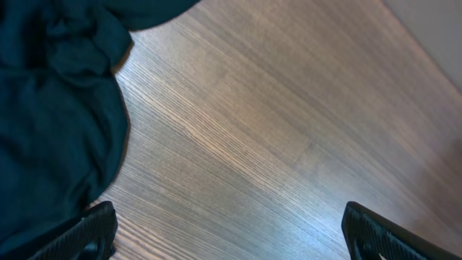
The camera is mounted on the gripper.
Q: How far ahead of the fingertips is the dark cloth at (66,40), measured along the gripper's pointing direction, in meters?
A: Approx. 0.185 meters.
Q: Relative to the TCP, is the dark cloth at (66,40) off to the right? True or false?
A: False.
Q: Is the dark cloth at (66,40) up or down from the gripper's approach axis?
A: Up.
